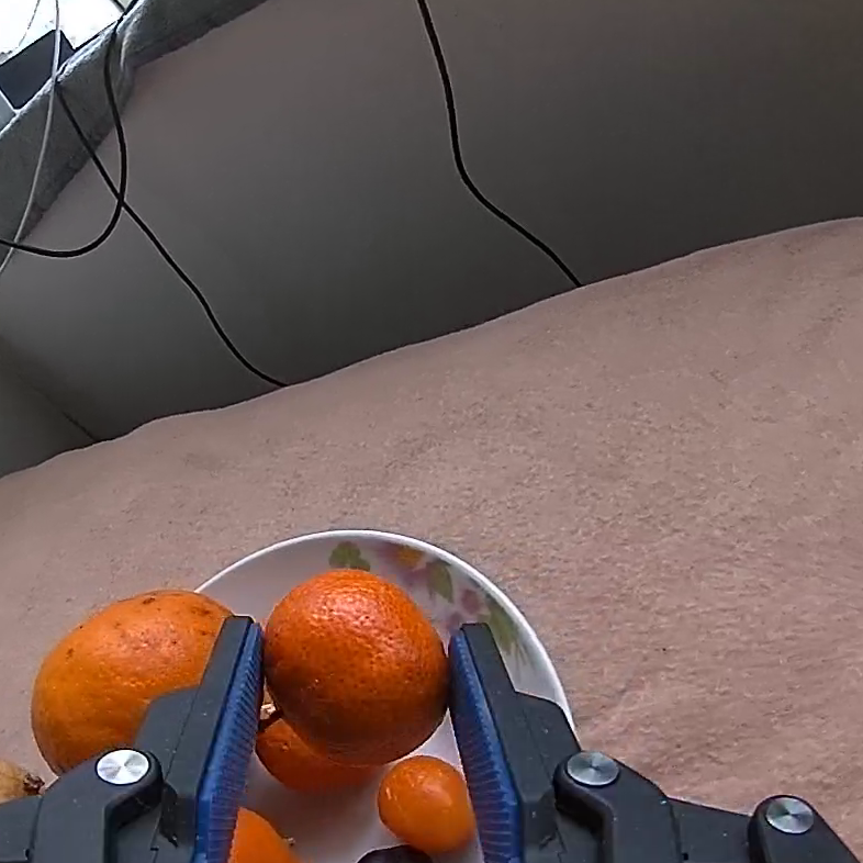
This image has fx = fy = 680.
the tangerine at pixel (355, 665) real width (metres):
0.030
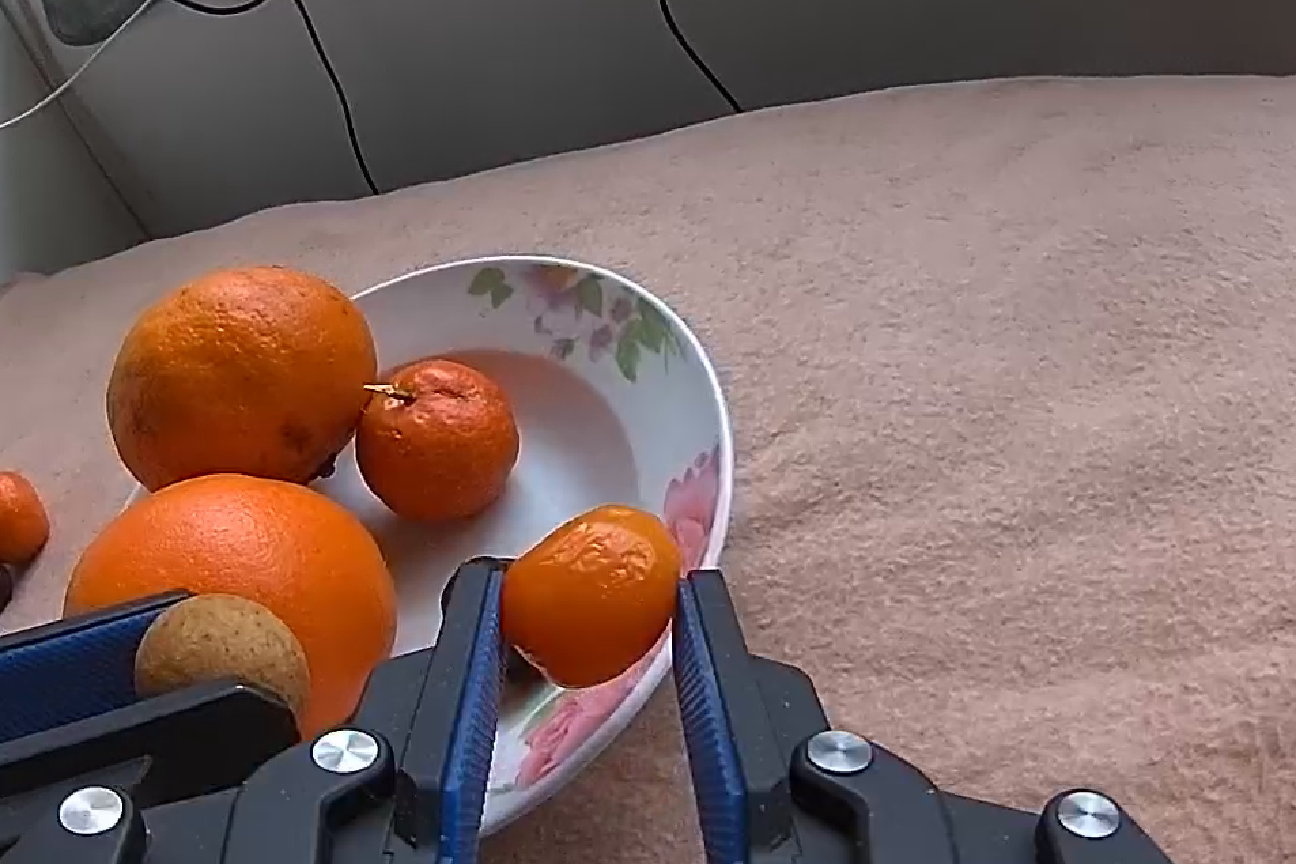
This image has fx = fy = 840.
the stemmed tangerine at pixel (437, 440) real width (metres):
0.041
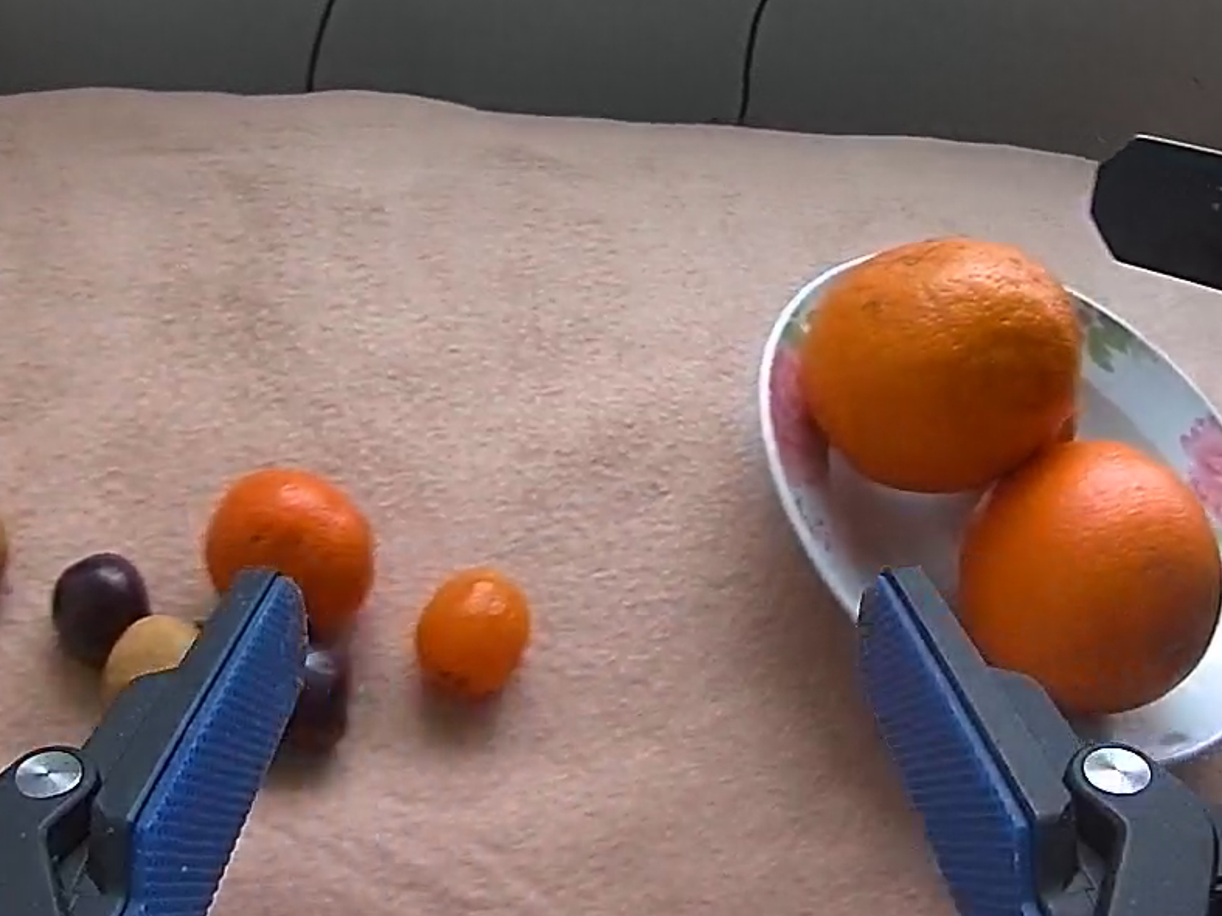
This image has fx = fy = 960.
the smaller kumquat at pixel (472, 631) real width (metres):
0.025
